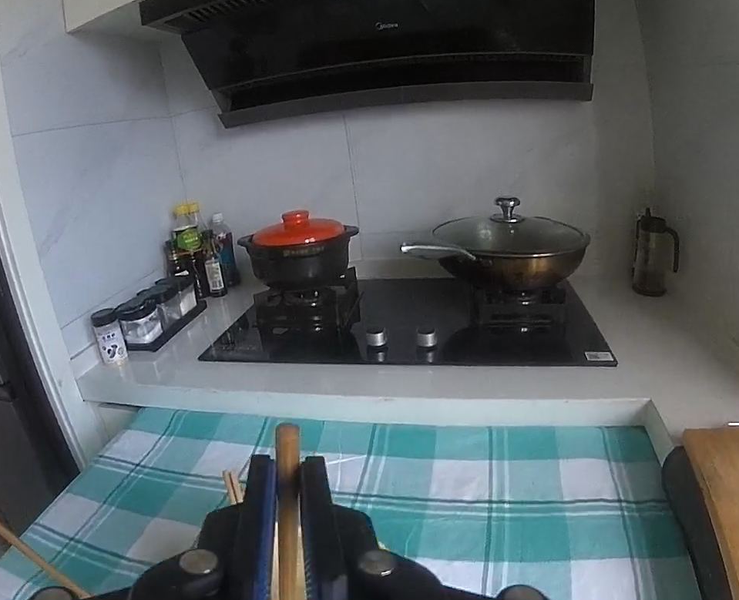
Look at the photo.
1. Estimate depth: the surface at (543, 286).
roughly 82.7 cm
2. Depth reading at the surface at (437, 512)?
roughly 53.9 cm
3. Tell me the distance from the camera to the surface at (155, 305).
roughly 94.9 cm
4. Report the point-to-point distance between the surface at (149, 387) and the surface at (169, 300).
roughly 28.3 cm
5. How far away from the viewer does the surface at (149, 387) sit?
roughly 78.1 cm
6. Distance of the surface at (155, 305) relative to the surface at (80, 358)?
roughly 20.2 cm
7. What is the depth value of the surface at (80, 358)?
roughly 83.2 cm
